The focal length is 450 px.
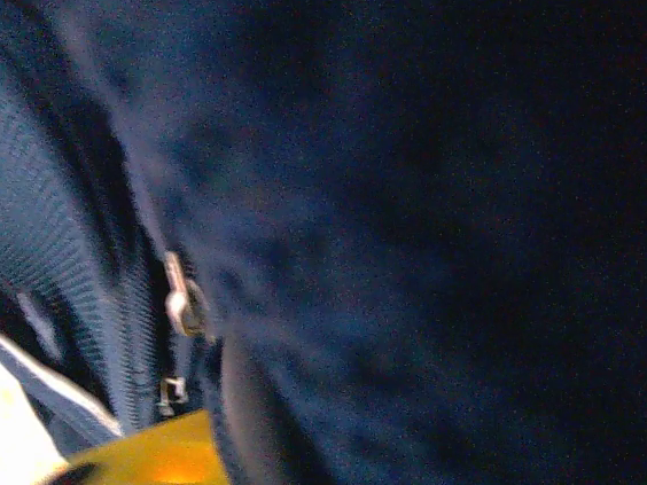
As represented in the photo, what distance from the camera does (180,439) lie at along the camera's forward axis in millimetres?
71

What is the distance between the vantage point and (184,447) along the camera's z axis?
0.231 feet

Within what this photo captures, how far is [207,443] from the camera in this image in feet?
0.233

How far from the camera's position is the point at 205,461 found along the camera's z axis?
0.229ft

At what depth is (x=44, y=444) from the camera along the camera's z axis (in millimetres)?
668

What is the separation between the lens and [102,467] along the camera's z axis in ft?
0.204
